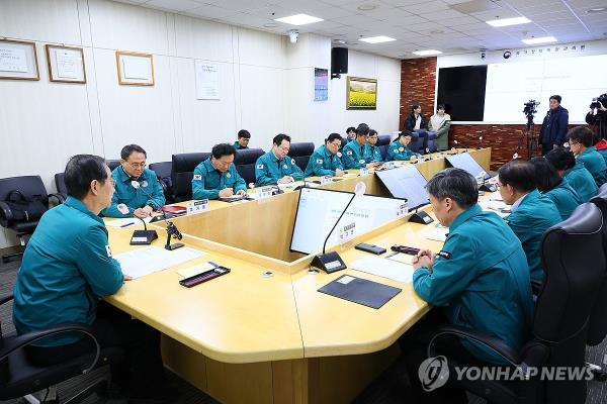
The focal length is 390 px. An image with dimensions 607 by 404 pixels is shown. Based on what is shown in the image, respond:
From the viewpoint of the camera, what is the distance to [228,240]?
8.59 feet

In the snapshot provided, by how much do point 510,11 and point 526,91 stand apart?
149 inches

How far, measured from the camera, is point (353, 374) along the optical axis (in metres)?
1.80

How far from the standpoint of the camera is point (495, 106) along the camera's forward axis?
29.3ft

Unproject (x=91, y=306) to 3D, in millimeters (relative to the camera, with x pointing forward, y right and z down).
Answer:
(1520, -830, 410)

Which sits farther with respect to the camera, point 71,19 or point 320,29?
point 320,29

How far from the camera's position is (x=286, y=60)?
6.73m

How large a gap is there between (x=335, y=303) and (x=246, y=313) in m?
0.32

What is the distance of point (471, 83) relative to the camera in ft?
29.7

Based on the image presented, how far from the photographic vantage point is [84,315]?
1.49 metres

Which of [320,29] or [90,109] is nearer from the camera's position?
[90,109]

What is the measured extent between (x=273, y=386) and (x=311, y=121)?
562cm

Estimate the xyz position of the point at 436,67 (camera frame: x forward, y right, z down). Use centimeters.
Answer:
(948, 325, -330)

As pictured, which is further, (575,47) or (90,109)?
(575,47)

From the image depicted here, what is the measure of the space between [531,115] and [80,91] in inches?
313

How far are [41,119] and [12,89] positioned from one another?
361mm

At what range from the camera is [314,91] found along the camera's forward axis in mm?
6672

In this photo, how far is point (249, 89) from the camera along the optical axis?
6.16 metres

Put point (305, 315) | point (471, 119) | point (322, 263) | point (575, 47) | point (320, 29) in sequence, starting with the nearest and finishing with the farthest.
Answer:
point (305, 315), point (322, 263), point (320, 29), point (575, 47), point (471, 119)

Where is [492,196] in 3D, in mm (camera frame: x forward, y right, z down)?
(3521, 1713, -51)

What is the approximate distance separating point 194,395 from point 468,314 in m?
1.34

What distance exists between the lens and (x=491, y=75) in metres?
8.80

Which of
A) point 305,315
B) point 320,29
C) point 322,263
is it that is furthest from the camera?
point 320,29
